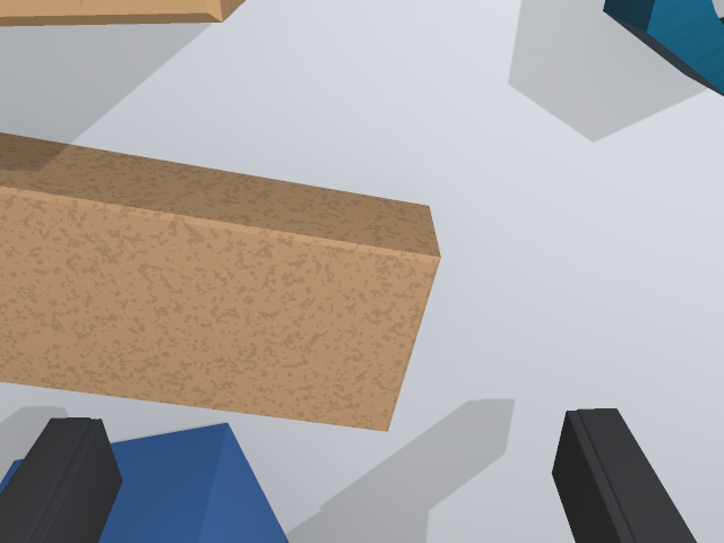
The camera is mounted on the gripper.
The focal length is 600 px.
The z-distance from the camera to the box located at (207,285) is 9.6 cm.
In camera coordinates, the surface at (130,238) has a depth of 9.2 cm.
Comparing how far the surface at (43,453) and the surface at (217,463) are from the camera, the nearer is the surface at (43,453).
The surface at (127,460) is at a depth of 13.7 cm.
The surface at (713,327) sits 12.7 cm from the camera.
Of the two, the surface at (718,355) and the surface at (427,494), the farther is the surface at (427,494).
